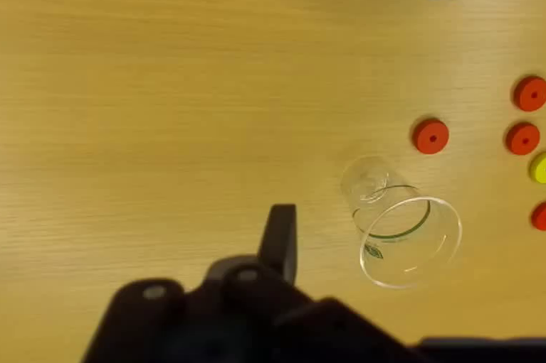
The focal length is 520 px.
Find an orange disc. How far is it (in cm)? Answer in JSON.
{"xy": [431, 133], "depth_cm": 52.1}
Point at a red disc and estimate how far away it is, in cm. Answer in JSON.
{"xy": [522, 139], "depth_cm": 55.6}
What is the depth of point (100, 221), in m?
0.465
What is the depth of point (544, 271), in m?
0.671
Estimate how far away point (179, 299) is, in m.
0.106
